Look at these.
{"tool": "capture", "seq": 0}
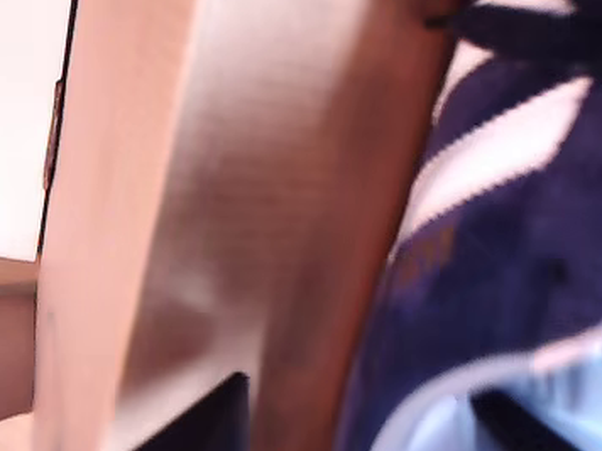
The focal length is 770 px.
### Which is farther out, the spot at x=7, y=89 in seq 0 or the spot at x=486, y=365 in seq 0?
The spot at x=7, y=89 in seq 0

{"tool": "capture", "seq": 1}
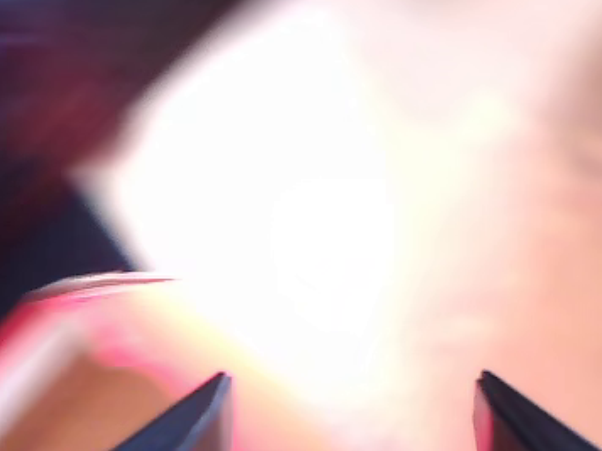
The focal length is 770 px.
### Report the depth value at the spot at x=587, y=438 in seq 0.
About 11.5 centimeters

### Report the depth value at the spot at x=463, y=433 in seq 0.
About 12.2 centimeters

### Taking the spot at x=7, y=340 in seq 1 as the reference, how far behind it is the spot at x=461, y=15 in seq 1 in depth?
About 7.1 centimeters

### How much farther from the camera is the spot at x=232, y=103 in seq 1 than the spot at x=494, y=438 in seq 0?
32.4 centimeters

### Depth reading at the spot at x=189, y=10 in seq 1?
About 30.6 centimeters

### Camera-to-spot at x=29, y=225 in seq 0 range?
About 34.1 centimeters

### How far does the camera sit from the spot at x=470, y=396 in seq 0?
About 11.8 centimeters

